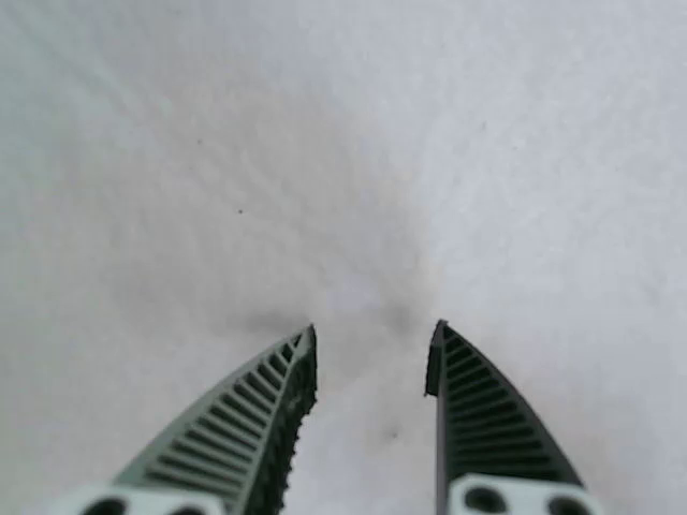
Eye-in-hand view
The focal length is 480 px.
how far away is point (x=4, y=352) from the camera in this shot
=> 136 millimetres from the camera.
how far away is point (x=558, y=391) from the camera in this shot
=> 142 millimetres from the camera.
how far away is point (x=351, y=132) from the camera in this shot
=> 132 millimetres from the camera.
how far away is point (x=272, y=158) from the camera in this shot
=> 132 millimetres from the camera.
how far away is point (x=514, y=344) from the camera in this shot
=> 140 millimetres from the camera.
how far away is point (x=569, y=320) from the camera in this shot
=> 139 millimetres from the camera.
